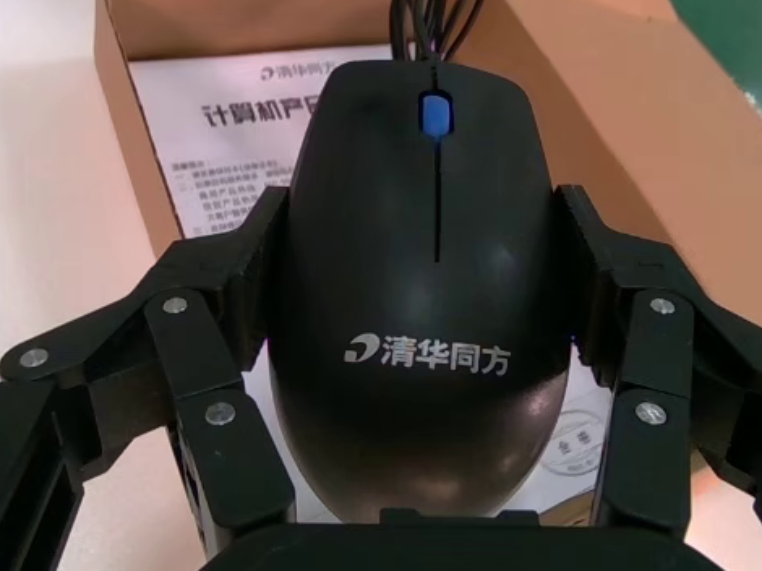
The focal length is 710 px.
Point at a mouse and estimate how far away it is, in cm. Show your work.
Pixel: (425, 281)
Edge pixels: (277, 296), (557, 280)
Size in pixels = √((557 - 277)² + (296 - 280)²) = 280 px
True size ≈ 5.4 cm
Distance = focal length × true size / size in pixels = 710 × 5.4 / 280 = 13.7 cm
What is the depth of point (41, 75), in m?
0.281
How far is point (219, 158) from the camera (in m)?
0.280
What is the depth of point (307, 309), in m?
0.130
